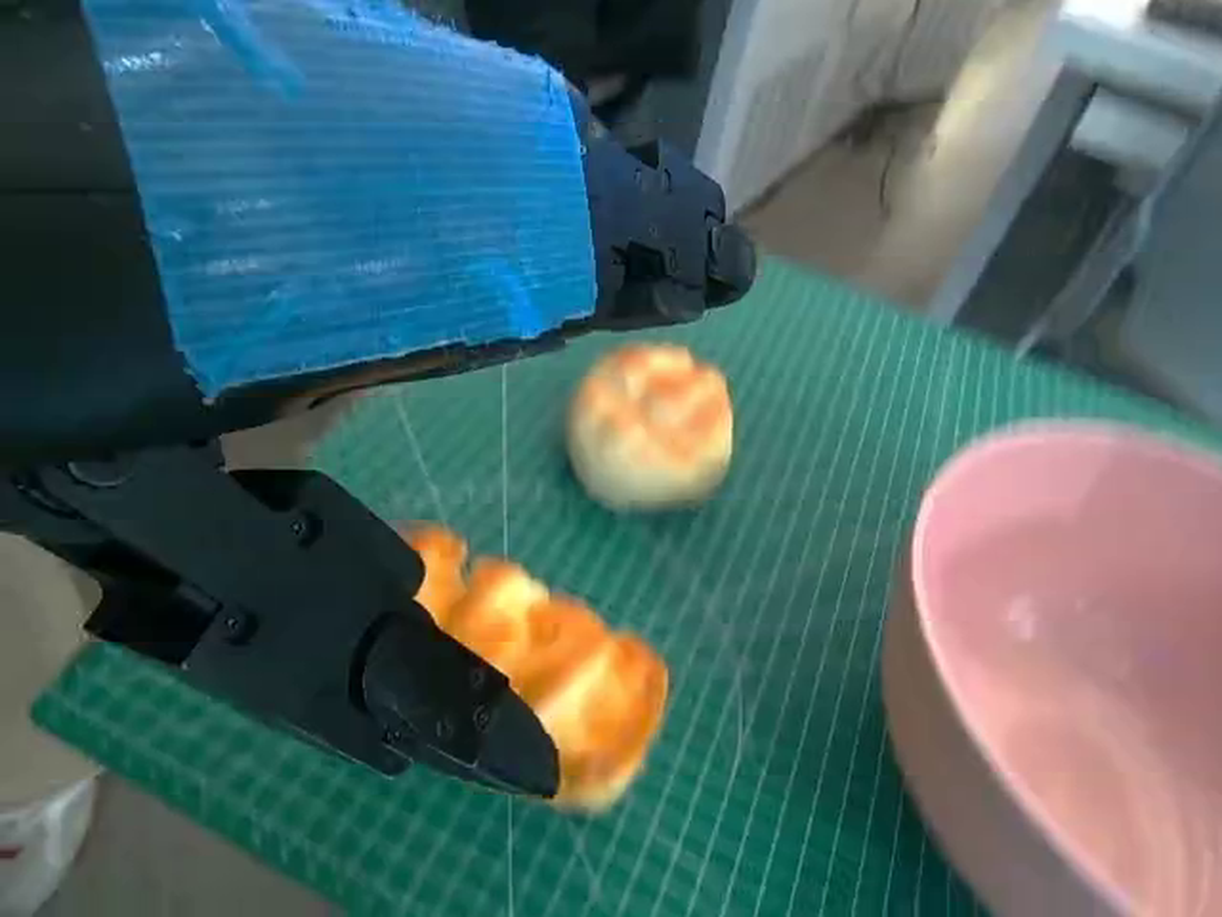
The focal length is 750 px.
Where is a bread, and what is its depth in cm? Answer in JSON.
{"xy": [652, 415], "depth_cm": 31.0}
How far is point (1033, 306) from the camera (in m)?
1.29
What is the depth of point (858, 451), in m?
0.39
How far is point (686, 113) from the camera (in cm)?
150.3
